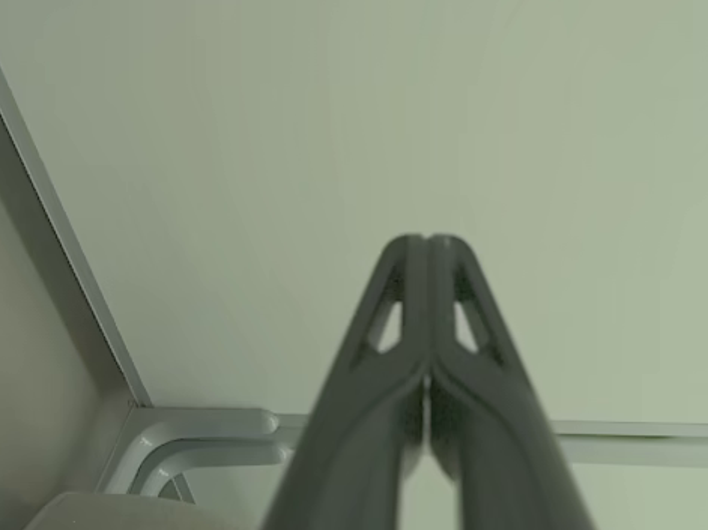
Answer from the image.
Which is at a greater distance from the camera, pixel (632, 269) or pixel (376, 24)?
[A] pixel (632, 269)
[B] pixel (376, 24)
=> A
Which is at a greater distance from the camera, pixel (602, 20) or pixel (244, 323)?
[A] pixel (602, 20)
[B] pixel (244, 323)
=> B
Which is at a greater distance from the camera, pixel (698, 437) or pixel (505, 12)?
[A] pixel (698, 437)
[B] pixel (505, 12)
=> A
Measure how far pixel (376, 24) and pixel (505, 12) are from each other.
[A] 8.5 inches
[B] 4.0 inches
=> B
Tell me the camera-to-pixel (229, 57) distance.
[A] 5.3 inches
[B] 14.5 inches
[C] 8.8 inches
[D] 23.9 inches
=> D
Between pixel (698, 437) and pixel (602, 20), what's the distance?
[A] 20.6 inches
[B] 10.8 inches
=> A
